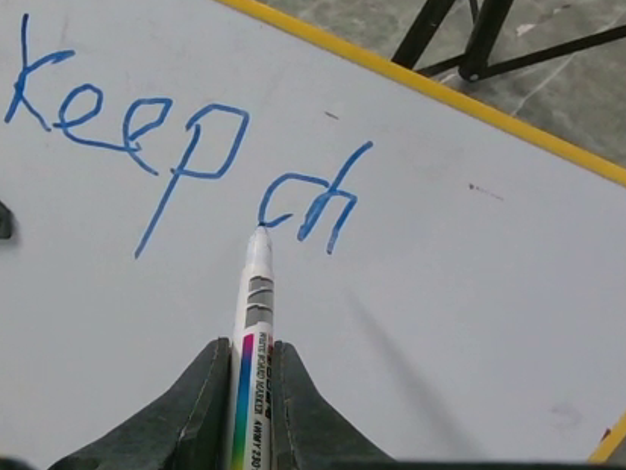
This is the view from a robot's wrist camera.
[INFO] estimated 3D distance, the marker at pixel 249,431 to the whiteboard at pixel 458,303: 16.9 centimetres.
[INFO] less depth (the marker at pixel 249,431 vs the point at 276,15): The marker at pixel 249,431.
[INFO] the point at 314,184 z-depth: 25.8 centimetres.
